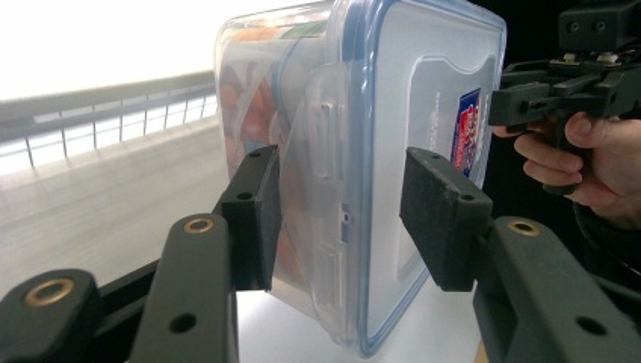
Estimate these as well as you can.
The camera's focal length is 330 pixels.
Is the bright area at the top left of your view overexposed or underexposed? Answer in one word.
Overexposed
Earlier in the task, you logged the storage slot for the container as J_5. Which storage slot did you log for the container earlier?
Slot J_5
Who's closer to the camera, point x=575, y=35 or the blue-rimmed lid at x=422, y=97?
The blue-rimmed lid at x=422, y=97
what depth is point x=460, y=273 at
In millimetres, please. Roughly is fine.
Roughly 84 mm
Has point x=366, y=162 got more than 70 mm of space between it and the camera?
Yep
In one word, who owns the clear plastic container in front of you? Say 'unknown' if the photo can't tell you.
Unknown
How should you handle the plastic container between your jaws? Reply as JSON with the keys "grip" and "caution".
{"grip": "close both jaws evenly on opposite sides of the container", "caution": "squeeze gently so the plastic doesn't flex or the lid pop open"}
